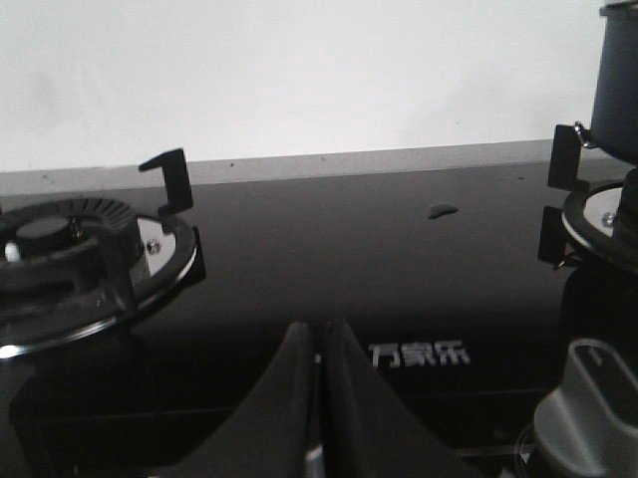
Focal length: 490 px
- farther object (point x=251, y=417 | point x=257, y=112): point x=257, y=112
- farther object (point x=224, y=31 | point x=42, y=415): point x=224, y=31
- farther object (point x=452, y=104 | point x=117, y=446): point x=452, y=104
